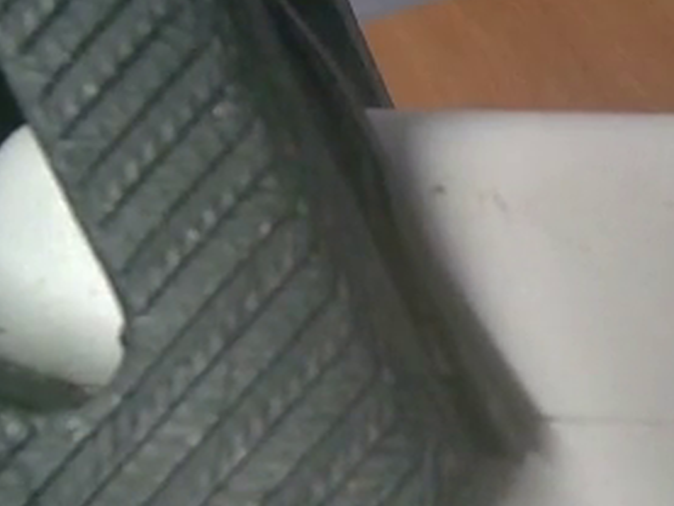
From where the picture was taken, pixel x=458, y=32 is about 61.5 centimeters away.
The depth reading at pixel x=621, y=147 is 4.9 centimeters.
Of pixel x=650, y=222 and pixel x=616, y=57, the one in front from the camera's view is pixel x=650, y=222.
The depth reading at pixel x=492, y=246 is 4.9 centimeters.
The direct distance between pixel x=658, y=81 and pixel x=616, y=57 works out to 3.3 centimeters.
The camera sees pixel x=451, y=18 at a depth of 62.5 centimeters.
